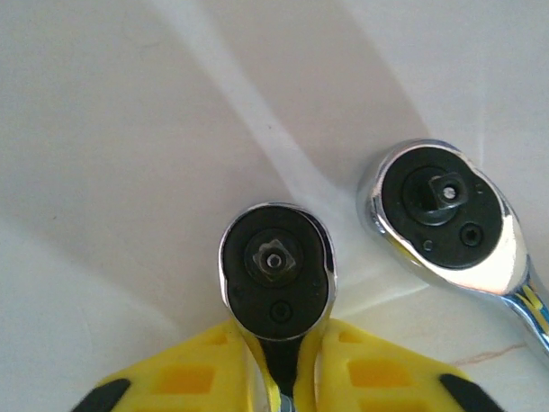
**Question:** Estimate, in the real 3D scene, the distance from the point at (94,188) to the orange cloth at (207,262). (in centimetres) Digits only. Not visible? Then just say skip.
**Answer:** skip

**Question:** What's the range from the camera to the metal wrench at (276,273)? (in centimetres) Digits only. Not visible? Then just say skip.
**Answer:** 7.3

